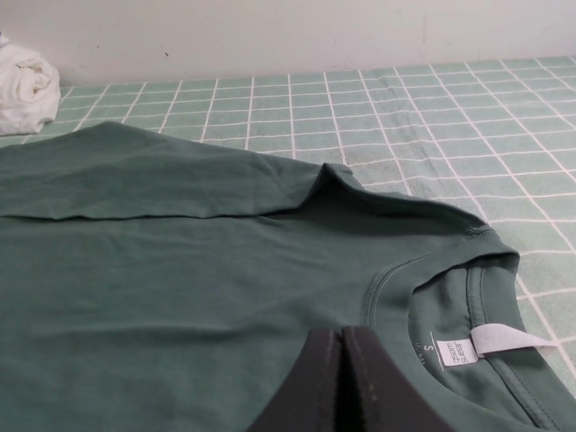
* **the spot at pixel <417, 121> camera range:** 0.589 m
* **the spot at pixel <100, 290> z distance from camera:** 0.376 m
* **the spot at pixel <208, 269> or the spot at pixel <566, 38> in front:** the spot at pixel <208, 269>
* **true distance the spot at pixel <69, 77> to the spot at pixel <566, 38>:** 0.676 m
